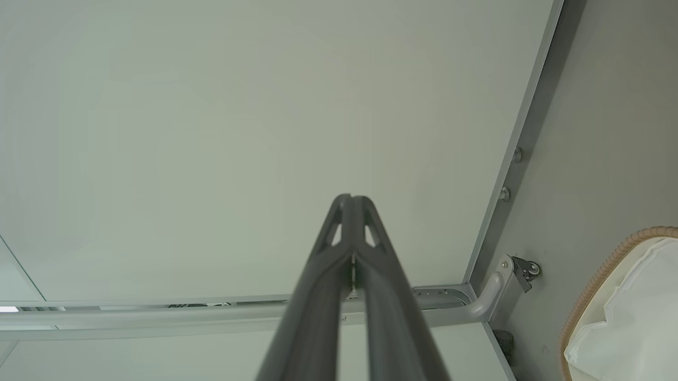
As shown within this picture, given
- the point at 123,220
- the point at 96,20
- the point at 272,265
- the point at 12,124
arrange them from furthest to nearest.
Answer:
the point at 272,265, the point at 123,220, the point at 12,124, the point at 96,20

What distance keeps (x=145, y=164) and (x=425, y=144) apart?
0.573 m

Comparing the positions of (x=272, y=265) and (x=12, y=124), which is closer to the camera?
(x=12, y=124)

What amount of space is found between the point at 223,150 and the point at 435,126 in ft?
1.416

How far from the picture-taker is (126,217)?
71.5cm

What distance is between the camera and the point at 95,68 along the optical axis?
0.538 metres

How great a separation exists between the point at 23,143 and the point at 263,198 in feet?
1.523

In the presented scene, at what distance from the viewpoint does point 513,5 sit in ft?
1.742

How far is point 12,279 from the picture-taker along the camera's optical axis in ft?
2.504

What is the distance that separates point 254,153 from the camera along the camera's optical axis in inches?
25.84

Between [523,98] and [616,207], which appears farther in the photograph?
[523,98]

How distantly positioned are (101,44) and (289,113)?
0.329 meters

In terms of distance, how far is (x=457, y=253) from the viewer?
0.866m

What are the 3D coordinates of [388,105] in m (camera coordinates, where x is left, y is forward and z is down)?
(-0.096, 0.621, -0.166)

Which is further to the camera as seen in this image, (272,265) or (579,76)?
(272,265)

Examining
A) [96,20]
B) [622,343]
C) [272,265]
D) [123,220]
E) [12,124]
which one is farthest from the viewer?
[272,265]

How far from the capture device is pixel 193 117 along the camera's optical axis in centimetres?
60.2

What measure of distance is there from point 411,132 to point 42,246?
874 mm

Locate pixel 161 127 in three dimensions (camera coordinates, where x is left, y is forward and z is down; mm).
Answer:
(336, 607, -119)

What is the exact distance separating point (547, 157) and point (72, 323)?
115.8 centimetres

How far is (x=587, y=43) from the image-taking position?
559mm

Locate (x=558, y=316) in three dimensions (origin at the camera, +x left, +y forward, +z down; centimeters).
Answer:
(-45.4, 66.5, 26.0)

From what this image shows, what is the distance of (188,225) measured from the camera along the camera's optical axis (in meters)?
0.741
